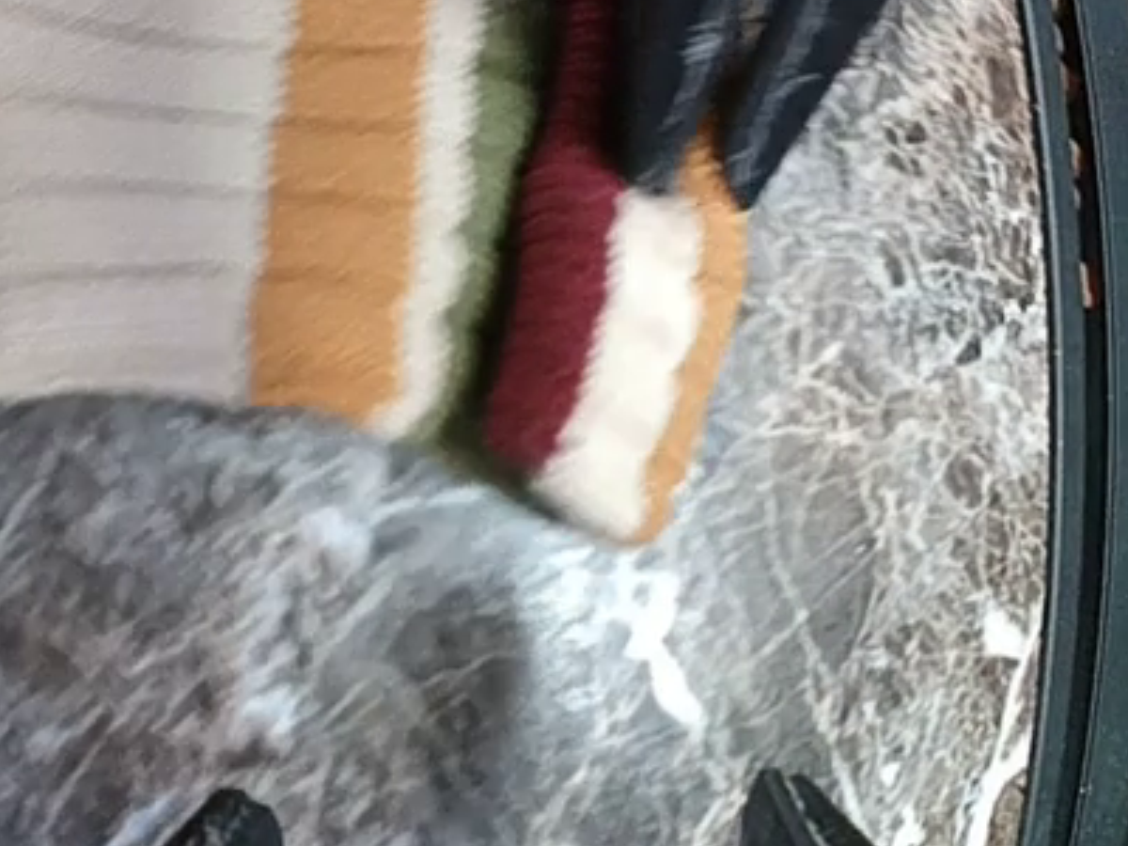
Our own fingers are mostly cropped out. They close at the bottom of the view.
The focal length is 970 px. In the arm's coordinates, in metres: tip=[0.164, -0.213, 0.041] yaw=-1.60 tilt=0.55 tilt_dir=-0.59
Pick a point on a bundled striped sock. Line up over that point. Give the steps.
Bundled striped sock: pixel (633, 274)
Where the gripper would land: (442, 732)
Offset right in the picture ≈ 0.018 m
Offset up in the picture ≈ 0.060 m
Picture right, in the arm's axes = (cos(yaw), sin(yaw)) = (cos(-1.60), sin(-1.60)) = (-0.029, -1.000)
Picture up, in the arm's axes = (-sin(yaw), cos(yaw)) = (1.000, -0.029)
Move = offset right × picture right + offset up × picture up = 0.018 × (-0.029, -1.000) + 0.060 × (1.000, -0.029) = (0.059, -0.020) m
New position = tip + move = (0.164, -0.213) + (0.059, -0.020) = (0.223, -0.233) m
Length of the move = √(0.059² + (-0.020)²) = 0.062 m
Lined up to begin with (within 0.02 m)? 0.062 ≥ 0.02, so no
